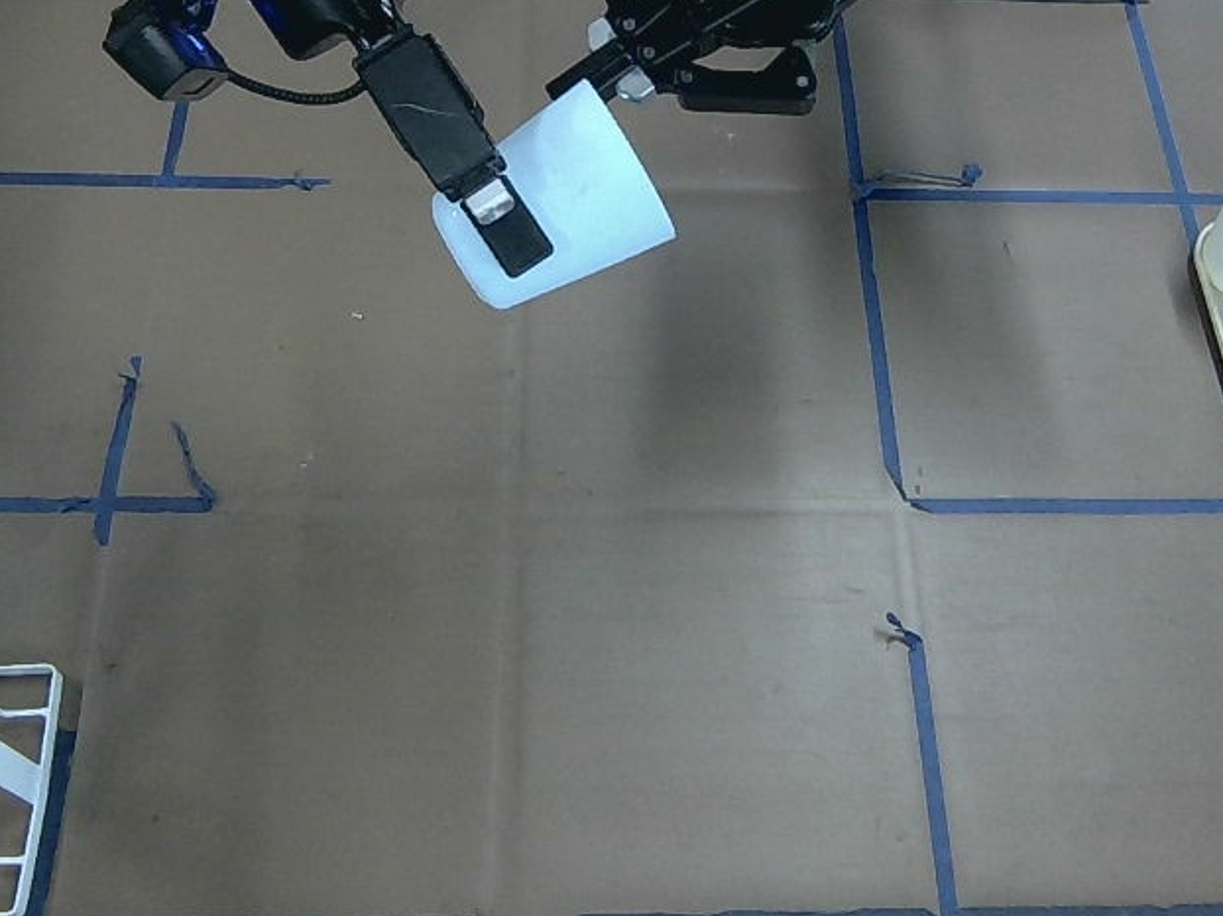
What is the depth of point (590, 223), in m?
0.560
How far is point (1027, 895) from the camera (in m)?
0.756
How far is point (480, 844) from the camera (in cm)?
75.4
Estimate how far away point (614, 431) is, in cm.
88.2
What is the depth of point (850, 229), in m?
0.971
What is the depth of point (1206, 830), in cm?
77.5
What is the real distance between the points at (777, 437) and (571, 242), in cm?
36.2
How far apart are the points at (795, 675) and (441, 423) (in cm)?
26.9
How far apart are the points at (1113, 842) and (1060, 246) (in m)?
0.398
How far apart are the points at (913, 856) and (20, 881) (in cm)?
48.4
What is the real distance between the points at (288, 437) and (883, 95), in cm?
50.2
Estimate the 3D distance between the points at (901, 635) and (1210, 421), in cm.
26.5
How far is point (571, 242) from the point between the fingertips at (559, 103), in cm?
6.8
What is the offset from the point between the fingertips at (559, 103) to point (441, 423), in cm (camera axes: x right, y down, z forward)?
-9.0, 16.4, 28.6
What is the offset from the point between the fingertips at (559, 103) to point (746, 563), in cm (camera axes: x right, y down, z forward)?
10.2, 24.6, 24.9
